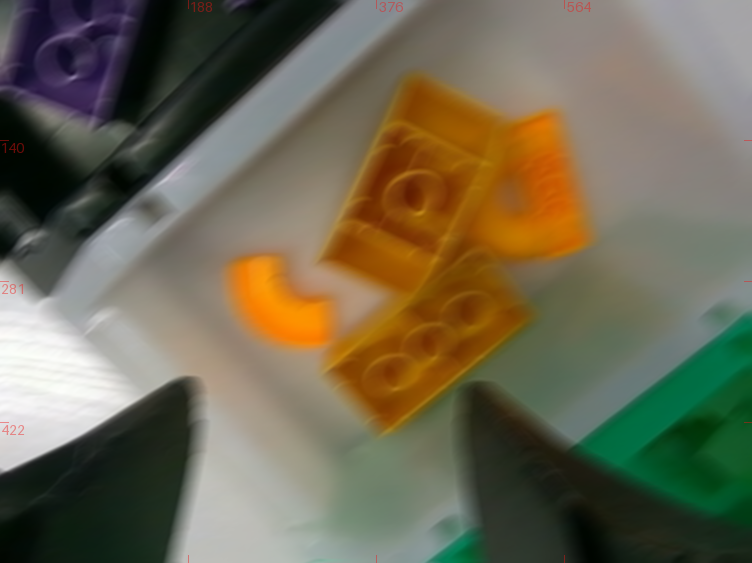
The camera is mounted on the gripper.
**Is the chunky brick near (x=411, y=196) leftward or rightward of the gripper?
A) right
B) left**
A

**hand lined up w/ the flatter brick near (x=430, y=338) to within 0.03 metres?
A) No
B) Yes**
A

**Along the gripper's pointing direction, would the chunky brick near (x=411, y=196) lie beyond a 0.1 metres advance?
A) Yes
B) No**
B

